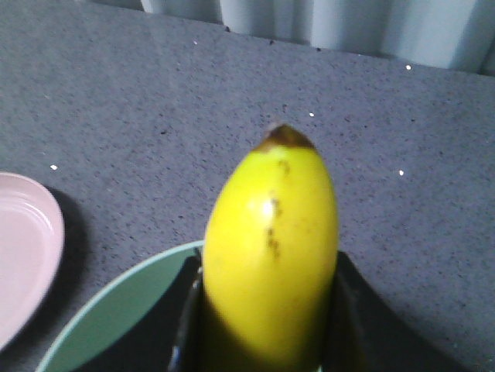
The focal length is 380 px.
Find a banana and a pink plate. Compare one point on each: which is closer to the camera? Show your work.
Banana: pixel (272, 232), depth ≈ 8.5 cm
Pink plate: pixel (32, 221), depth ≈ 35.6 cm
Depths: 8.5 < 35.6
Closer to the camera: banana
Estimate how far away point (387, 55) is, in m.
0.478
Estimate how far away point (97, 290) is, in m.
0.318
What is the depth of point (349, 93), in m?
0.433
